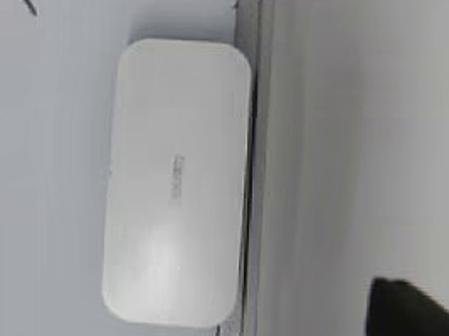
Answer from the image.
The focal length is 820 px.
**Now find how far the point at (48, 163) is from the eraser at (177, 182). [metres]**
0.065 m.

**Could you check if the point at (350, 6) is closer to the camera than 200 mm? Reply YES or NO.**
NO.

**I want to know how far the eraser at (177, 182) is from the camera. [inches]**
15.7 in.

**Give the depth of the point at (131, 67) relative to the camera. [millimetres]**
397 mm.

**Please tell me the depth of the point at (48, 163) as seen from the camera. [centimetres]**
40.0 cm.

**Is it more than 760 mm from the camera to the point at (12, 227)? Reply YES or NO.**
NO.

